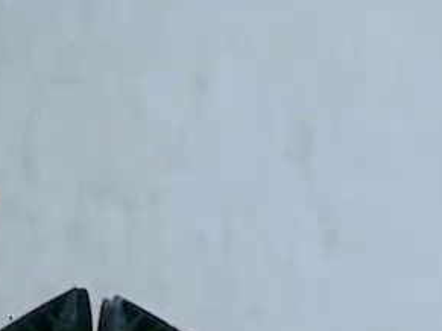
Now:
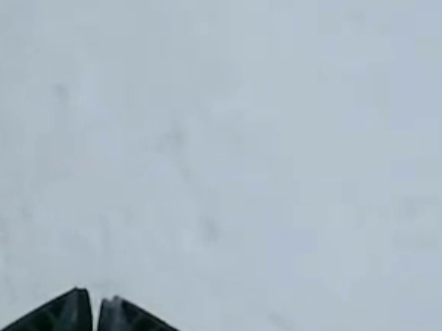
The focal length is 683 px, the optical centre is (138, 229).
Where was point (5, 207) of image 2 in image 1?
[129, 188]
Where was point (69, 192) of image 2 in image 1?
[191, 182]
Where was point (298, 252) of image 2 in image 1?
[410, 275]
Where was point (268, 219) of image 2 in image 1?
[384, 237]
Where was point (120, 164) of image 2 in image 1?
[244, 162]
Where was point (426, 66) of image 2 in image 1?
out of view
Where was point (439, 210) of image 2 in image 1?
out of view
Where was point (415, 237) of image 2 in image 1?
out of view
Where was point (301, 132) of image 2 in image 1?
[429, 155]
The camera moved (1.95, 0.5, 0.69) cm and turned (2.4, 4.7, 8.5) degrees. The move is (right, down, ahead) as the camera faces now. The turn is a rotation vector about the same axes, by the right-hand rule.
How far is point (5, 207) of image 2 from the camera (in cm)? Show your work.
Match in image 1: (129, 188)
Lens distortion: small
Without the rotation = (129, 188) rotated by (-2.4, -4.7, -8.5) degrees = (69, 222)
Parallax in x = 69 - 5 = 64 px
Pixels from centre = 69 - 138 = -69 px
Depth = (focal length · move right - pixels from centre · move ahead) / parallax = (683 · 1.95 - (-69) · 0.69) / 64 = (1331.85 - (-47.61)) / 64 = 1379.46 / 64 = 21.6 cm
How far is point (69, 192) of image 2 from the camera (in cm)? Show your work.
Match in image 1: (191, 182)
Lens distortion: small
Without the rotation = (191, 182) rotated by (-2.4, -4.7, -8.5) degrees = (130, 208)
Parallax in x = 130 - 69 = 61 px
Pixels from centre = 130 - 138 = -8 px
Depth = (focal length · move right - pixels from centre · move ahead) / parallax = (683 · 1.95 - (-8) · 0.69) / 61 = (1331.85 - (-5.52)) / 61 = 1337.37 / 61 = 21.9 cm
